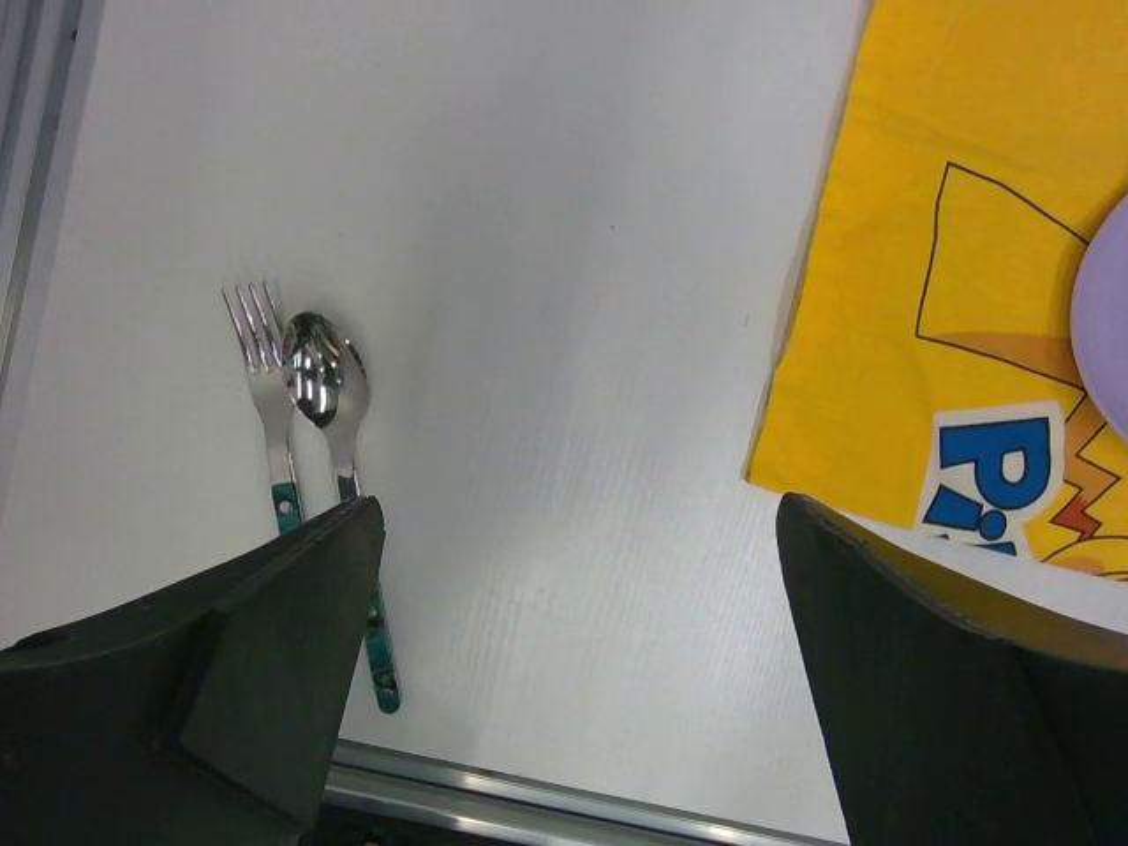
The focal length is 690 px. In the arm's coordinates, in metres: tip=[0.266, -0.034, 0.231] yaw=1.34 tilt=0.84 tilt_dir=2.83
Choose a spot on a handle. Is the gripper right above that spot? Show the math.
Handle: pixel (288, 506)
Going straight down, the gripper lands at: (545, 444)
Offset right in the image ≈ -0.132 m
Offset up in the image ≈ -0.030 m
Image right, in the arm's axes = (cos(yaw), sin(yaw)) = (cos(1.34), sin(1.34)) = (0.229, 0.973)
Image up, in the arm's axes = (-sin(yaw), cos(yaw)) = (-0.973, 0.229)
Move = offset right × image right + offset up × image up = -0.132 × (0.229, 0.973) + (-0.030) × (-0.973, 0.229) = (-0.001, -0.135) m
Target = tip + move = (0.266, -0.034) + (-0.001, -0.135) = (0.265, -0.169) m
Distance to move = √((-0.001)² + (-0.135)²) = 0.135 m
Lined up (within 0.02 m)? 0.135 ≥ 0.02, so no
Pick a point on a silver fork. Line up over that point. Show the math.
Silver fork: pixel (256, 325)
Going straight down, the gripper lands at: (545, 444)
Offset right in the image ≈ -0.147 m
Offset up in the image ≈ 0.063 m
Image right, in the arm's axes = (cos(yaw), sin(yaw)) = (cos(1.34), sin(1.34)) = (0.229, 0.973)
Image up, in the arm's axes = (-sin(yaw), cos(yaw)) = (-0.973, 0.229)
Move = offset right × image right + offset up × image up = -0.147 × (0.229, 0.973) + 0.063 × (-0.973, 0.229) = (-0.095, -0.129) m
Target = tip + move = (0.266, -0.034) + (-0.095, -0.129) = (0.171, -0.163) m
Distance to move = √((-0.095)² + (-0.129)²) = 0.160 m
Lined up before the move (within 0.02 m)? 0.160 ≥ 0.02, so no
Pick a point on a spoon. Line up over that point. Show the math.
Spoon: pixel (326, 378)
Going straight down, the gripper lands at: (545, 444)
Offset right in the image ≈ -0.110 m
Offset up in the image ≈ 0.035 m
Image right, in the arm's axes = (cos(yaw), sin(yaw)) = (cos(1.34), sin(1.34)) = (0.229, 0.973)
Image up, in the arm's axes = (-sin(yaw), cos(yaw)) = (-0.973, 0.229)
Move = offset right × image right + offset up × image up = -0.110 × (0.229, 0.973) + 0.035 × (-0.973, 0.229) = (-0.059, -0.099) m
Target = tip + move = (0.266, -0.034) + (-0.059, -0.099) = (0.207, -0.133) m
Distance to move = √((-0.059)² + (-0.099)²) = 0.115 m
Lined up before the move (within 0.02 m)? 0.115 ≥ 0.02, so no
